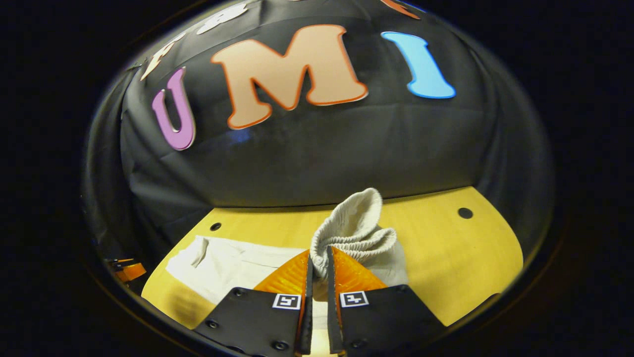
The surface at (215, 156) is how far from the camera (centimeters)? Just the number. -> 42.8
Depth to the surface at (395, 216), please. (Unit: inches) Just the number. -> 18.0
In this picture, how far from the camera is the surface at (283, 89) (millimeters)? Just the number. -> 315
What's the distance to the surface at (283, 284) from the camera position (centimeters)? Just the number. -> 8.0
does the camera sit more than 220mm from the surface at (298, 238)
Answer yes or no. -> Yes
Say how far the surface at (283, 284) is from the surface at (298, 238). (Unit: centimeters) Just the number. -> 38.2
